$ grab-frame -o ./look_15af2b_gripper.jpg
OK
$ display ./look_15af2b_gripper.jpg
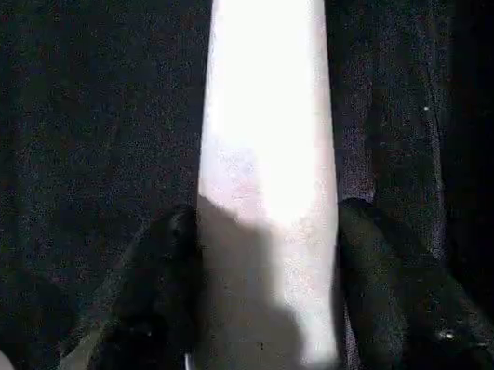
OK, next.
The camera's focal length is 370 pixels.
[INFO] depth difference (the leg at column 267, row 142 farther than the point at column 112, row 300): 2.6 cm.
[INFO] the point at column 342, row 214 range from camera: 10.0 cm.
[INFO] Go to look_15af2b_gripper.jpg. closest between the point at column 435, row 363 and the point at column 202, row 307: The point at column 435, row 363.
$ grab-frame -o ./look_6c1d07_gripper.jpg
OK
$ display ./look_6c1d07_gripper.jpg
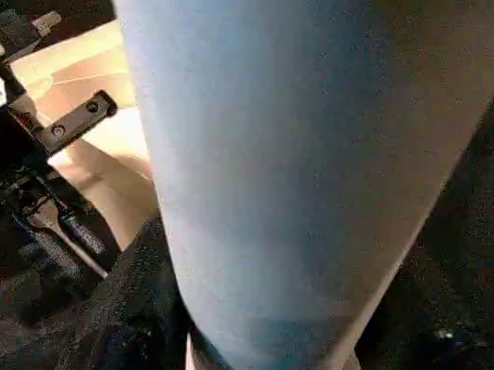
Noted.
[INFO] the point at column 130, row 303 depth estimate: 6.8 cm.
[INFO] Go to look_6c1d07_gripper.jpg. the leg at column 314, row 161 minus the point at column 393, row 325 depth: -3.2 cm.
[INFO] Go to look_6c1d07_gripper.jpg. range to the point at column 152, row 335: 6.6 cm.
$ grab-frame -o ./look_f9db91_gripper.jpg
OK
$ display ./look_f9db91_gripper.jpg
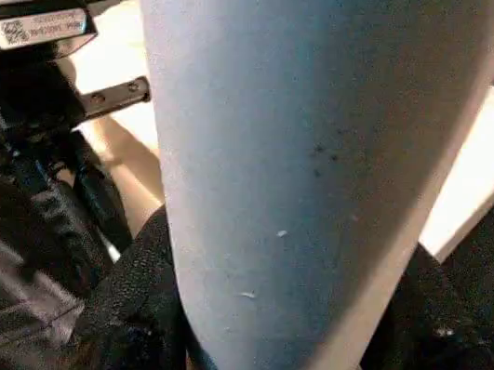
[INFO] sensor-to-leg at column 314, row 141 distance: 4.4 cm.
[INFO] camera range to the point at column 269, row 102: 4.2 cm.
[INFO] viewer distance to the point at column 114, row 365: 5.9 cm.
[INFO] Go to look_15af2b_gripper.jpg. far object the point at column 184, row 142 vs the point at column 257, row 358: The point at column 184, row 142.
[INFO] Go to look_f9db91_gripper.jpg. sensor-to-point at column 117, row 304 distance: 6.8 cm.
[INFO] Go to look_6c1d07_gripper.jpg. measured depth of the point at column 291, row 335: 6.9 cm.
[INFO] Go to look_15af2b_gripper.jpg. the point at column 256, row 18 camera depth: 10.3 cm.
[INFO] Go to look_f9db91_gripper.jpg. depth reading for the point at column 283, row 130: 4.3 cm.
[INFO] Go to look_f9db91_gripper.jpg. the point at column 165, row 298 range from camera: 7.2 cm.
